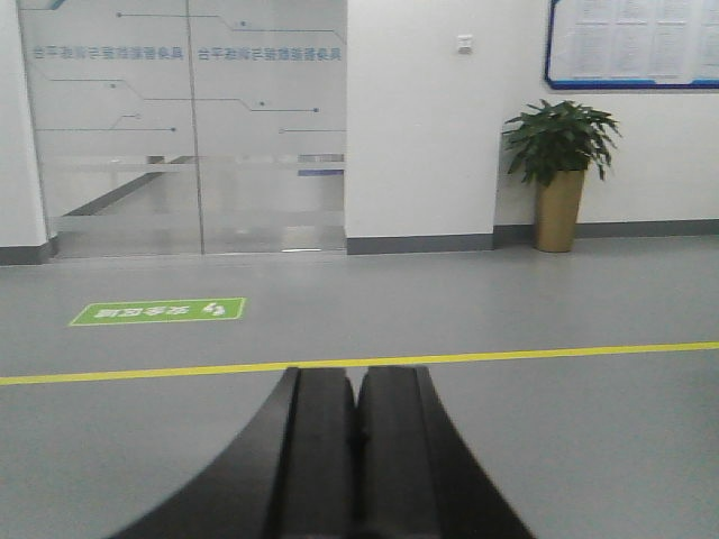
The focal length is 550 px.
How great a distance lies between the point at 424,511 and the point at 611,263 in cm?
340.9

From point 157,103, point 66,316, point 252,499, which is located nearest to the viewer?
point 252,499

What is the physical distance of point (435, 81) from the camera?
10.472 feet

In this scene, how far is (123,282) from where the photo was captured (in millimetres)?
2940

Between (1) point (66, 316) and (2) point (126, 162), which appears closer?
(1) point (66, 316)

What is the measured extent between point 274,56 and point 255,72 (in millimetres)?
138

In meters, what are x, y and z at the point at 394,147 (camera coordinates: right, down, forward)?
(0.282, -0.567, 3.265)

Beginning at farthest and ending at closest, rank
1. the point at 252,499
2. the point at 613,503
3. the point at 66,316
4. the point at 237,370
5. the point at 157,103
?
the point at 157,103 → the point at 66,316 → the point at 237,370 → the point at 613,503 → the point at 252,499

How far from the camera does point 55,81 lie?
307.3 cm

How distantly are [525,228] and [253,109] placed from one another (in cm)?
184.5

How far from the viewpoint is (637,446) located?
1.57 m

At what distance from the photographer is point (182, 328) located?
7.762ft

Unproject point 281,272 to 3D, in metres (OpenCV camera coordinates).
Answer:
(-0.358, 0.153, 3.057)

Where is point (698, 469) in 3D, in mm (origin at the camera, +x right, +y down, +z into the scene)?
(920, 592, 1468)

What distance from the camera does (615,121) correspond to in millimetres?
3256

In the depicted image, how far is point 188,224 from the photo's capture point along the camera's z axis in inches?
130.64

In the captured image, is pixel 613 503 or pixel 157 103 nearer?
pixel 613 503

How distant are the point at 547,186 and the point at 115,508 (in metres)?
2.82

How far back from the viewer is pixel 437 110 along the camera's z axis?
3.23 meters

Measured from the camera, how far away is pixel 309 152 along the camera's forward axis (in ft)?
10.76

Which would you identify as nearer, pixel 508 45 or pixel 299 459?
pixel 299 459

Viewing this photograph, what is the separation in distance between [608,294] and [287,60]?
209.1 cm

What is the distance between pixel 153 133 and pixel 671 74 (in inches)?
123.47
